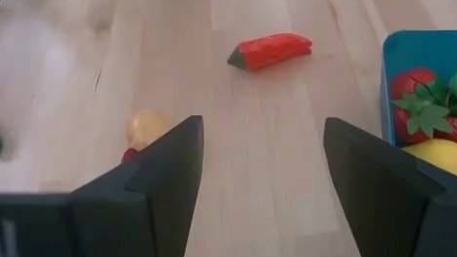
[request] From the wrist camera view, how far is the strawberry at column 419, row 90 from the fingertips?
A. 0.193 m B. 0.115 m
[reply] A. 0.193 m
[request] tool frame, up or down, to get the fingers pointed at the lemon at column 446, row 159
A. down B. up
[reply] A. down
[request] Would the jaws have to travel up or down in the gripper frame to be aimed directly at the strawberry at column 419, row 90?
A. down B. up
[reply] A. down
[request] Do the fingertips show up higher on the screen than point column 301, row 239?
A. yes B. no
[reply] A. yes
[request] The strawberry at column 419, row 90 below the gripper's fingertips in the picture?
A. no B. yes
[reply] A. no
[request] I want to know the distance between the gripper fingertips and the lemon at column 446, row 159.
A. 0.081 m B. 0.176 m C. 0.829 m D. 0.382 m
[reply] B. 0.176 m
